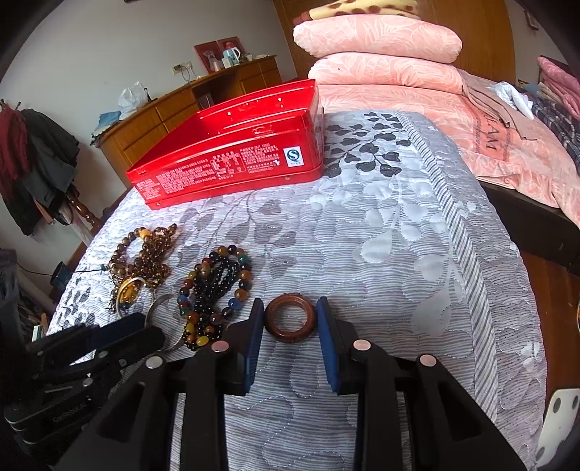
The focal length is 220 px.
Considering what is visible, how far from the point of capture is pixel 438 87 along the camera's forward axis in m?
0.510

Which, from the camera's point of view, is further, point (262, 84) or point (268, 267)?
point (262, 84)

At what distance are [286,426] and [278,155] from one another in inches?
8.02

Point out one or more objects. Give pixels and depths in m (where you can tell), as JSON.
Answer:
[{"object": "brown wooden ring", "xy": [290, 318]}, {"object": "pink blanket", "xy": [508, 145]}, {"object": "wooden sideboard", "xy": [189, 109], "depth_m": 1.423}]

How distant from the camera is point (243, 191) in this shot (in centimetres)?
22.9

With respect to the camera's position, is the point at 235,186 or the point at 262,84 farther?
the point at 262,84

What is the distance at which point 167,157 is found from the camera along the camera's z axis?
0.199 m

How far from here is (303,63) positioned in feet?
9.619

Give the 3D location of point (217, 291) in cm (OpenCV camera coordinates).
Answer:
(-5.1, 3.1, 14.9)

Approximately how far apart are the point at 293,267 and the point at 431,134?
0.260m

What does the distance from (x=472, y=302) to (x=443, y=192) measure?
10.4cm

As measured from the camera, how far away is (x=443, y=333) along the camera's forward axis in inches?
3.72

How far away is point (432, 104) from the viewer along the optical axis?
465mm

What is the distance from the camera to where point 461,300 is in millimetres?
102

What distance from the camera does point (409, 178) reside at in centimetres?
17.9

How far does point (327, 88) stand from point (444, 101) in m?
0.438

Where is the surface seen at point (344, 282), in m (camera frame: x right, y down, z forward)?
(0.033, 0.022, 0.134)

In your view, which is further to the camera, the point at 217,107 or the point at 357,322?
the point at 217,107
